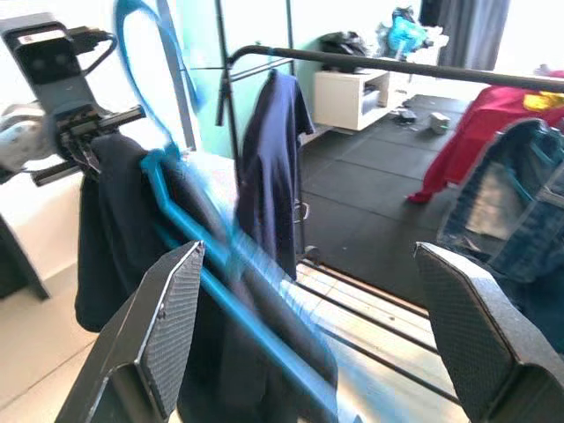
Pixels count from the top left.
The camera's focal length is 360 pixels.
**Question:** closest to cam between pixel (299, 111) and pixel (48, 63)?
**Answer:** pixel (48, 63)

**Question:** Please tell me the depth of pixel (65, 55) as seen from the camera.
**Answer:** about 28.7 cm

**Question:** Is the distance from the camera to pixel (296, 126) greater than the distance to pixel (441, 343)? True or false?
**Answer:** true

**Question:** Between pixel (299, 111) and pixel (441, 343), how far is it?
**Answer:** about 74.4 cm

